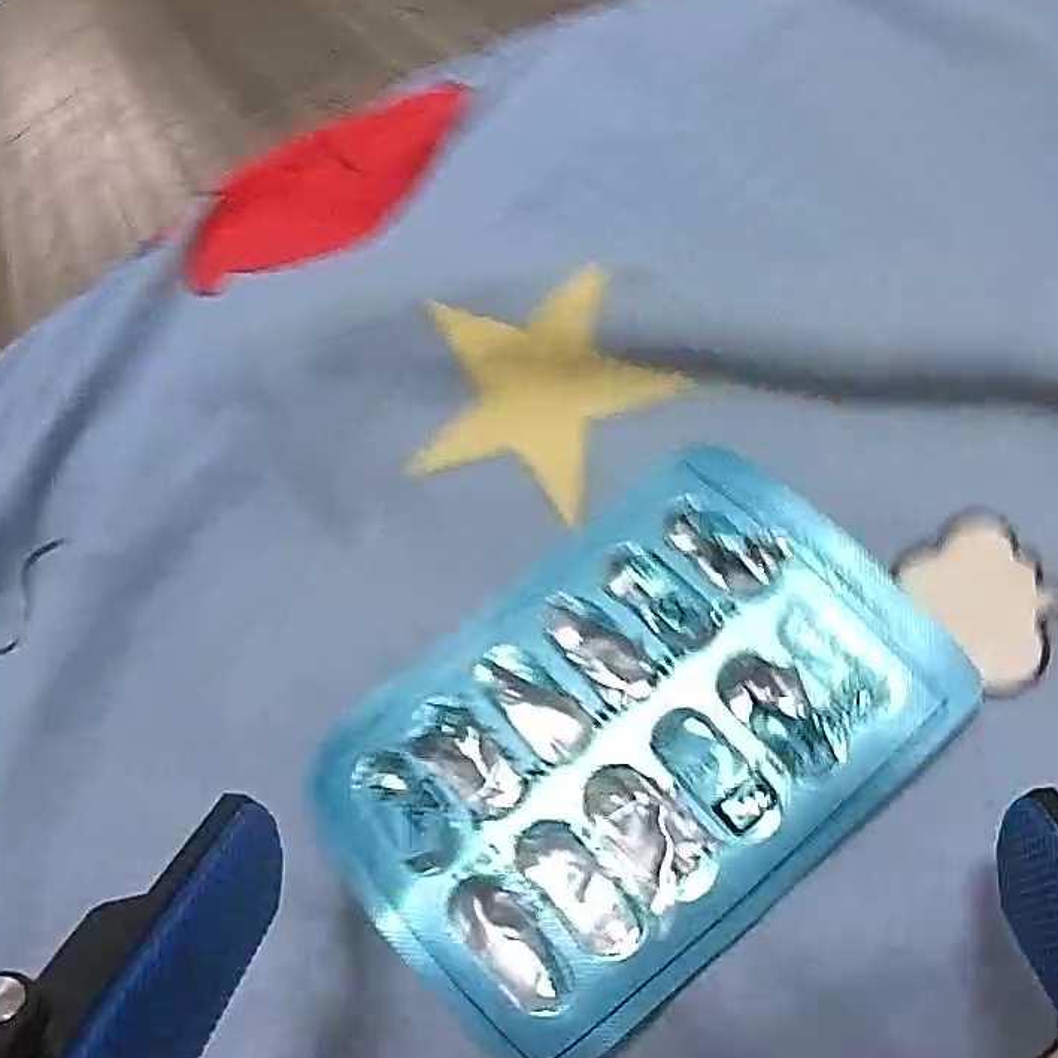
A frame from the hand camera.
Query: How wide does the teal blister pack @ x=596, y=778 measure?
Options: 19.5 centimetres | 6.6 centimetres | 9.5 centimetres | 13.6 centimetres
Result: 6.6 centimetres
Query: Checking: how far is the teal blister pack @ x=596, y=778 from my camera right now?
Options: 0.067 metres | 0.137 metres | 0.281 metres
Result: 0.137 metres
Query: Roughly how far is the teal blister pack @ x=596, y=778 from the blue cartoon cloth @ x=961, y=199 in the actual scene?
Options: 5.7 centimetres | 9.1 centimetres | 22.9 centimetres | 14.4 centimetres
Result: 14.4 centimetres
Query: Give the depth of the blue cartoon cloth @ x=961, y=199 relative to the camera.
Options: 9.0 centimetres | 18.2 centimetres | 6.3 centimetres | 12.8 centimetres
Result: 18.2 centimetres
